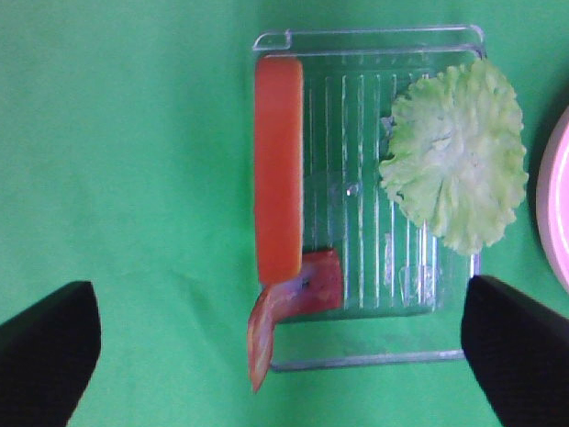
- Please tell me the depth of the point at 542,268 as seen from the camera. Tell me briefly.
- From the viewpoint of this photo, the point at 542,268 is 34 centimeters away.
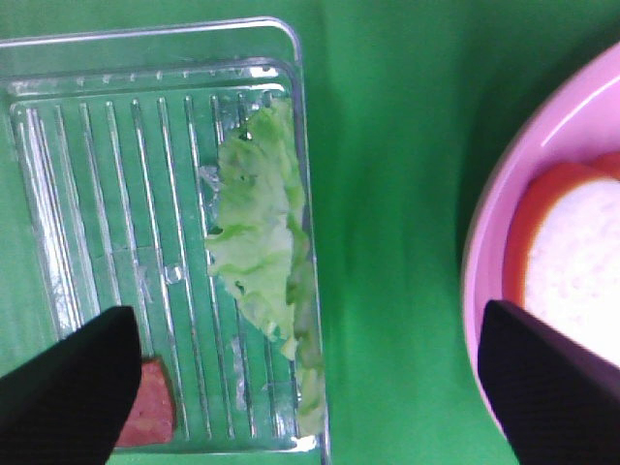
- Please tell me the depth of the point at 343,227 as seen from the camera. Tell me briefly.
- From the viewpoint of this photo, the point at 343,227 is 21 centimeters away.
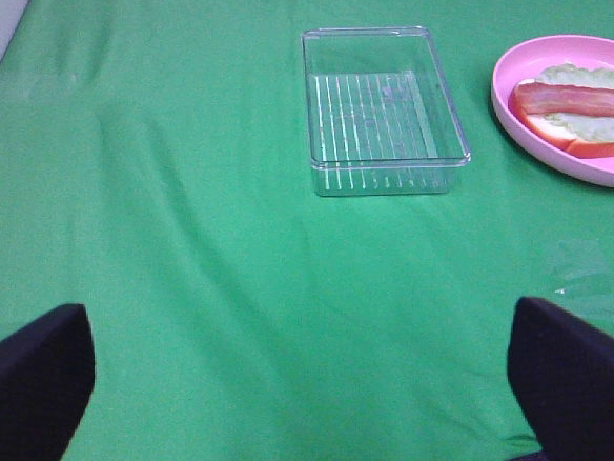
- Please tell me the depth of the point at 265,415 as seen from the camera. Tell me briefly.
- From the viewpoint of this photo, the point at 265,415 is 35 centimeters away.
